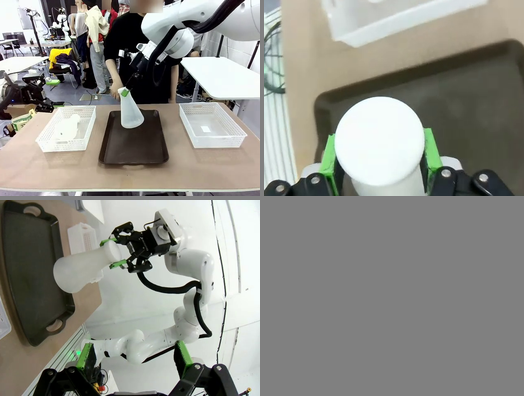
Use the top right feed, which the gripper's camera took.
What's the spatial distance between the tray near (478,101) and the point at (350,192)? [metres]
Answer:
0.275
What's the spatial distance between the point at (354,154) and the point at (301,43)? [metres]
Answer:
0.409
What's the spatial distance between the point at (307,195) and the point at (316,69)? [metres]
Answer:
0.382
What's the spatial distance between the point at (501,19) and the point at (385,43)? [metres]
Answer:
0.221
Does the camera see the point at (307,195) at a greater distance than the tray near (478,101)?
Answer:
no
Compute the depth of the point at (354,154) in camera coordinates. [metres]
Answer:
0.122
